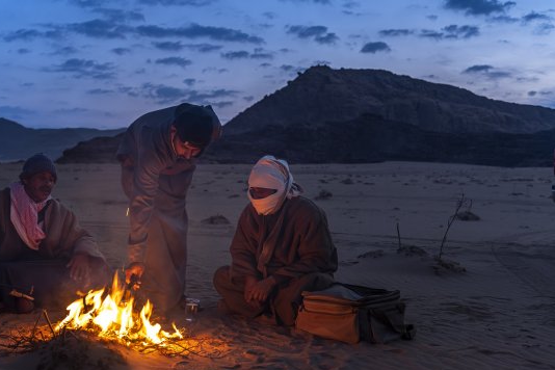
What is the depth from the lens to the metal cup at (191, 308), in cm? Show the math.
Edge pixels: (192, 298), (191, 321)
True size parallel to the image plane ≈ 21.3 cm
Size in pixels = √((192 - 191)² + (321 - 298)²) = 23 px
Focal length ≈ 680 px
Distance = focal length × true size / size in pixels = 680 × 21.3 / 23 = 629.7 cm
